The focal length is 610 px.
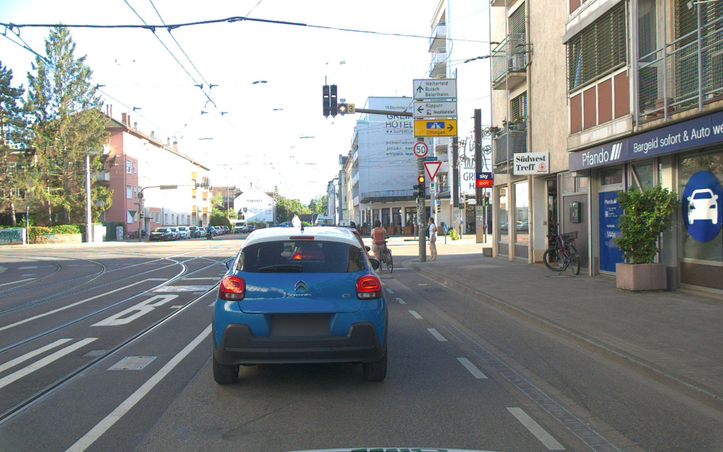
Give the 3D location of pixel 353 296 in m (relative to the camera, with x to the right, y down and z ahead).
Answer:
(-0.13, 0.65, 5.61)

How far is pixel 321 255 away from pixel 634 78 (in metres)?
8.76

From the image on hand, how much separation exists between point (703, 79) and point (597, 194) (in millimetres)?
5415

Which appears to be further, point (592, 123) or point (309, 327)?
point (592, 123)

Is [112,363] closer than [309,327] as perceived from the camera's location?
No

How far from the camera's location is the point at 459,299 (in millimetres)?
12366

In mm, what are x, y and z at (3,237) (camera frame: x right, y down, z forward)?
(-33618, 1288, 56105)

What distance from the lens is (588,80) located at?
44.8ft

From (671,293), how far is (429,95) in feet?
46.0

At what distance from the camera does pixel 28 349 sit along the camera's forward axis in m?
7.69

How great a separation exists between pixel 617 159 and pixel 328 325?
934cm

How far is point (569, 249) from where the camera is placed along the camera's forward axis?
15.5 m

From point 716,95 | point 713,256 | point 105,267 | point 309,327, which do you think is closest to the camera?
point 309,327

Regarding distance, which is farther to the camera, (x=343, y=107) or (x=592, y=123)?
(x=343, y=107)

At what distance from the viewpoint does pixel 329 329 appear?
18.0 feet

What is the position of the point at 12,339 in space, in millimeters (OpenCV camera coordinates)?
(-4897, 1532, 8380)

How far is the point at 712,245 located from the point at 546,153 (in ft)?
21.8

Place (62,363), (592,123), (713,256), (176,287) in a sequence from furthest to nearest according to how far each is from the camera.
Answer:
(176,287) → (592,123) → (713,256) → (62,363)

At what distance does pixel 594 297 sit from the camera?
1087 centimetres

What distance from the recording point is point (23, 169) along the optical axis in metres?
54.8

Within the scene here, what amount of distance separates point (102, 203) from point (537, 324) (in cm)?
6618

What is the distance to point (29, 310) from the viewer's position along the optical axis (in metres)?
11.1

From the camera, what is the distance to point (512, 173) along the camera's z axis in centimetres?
2098
